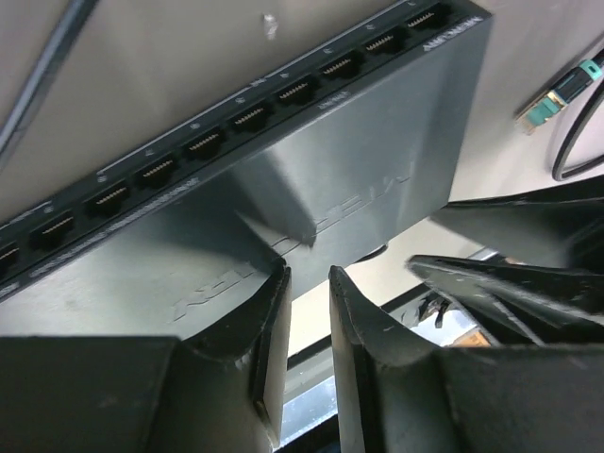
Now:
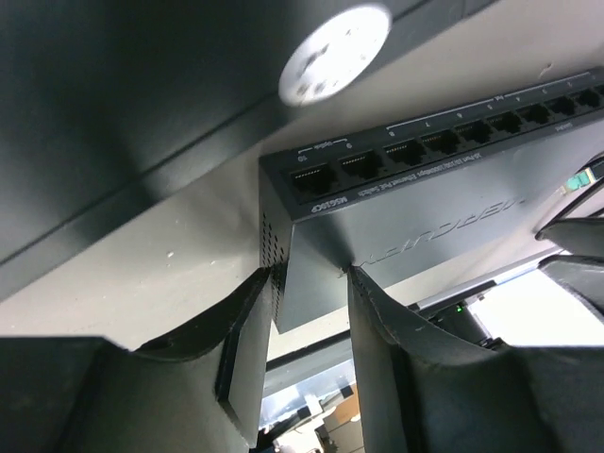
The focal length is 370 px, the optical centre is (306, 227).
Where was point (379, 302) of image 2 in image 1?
on the gripper
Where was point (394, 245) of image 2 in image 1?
[169, 301]
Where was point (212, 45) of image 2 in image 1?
moved
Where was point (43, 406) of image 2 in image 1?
on the gripper
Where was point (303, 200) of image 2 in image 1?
moved
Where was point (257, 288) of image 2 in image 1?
on the gripper
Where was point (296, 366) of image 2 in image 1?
[310, 366]
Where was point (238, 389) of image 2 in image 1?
on the gripper
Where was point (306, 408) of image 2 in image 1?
hidden
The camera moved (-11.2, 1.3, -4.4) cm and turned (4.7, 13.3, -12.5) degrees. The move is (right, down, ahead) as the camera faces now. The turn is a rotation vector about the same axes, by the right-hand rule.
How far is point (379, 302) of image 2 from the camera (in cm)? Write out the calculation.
Same point in image 1: it moves with the camera, so can't triangulate
Estimated depth ≈ 10.2 cm
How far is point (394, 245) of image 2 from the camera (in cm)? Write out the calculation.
Same point in image 1: (169, 301)
Lens distortion: small
Corrected for the turn = (169, 301) rotated by (-4.7, -13.3, 12.5) degrees = (38, 298)
Shift in x = 38 − 394 = -356 px
Pixels from centre = 38 − 306 = -268 px
Depth = (focal length × move right − pixels from centre × move ahead) / shift = (370 × (-11.2) − (-268) × (-4.4)) / (-356) = (-4144 − 1179.2) / (-356) = -5323.2 / (-356) = 15.0 cm
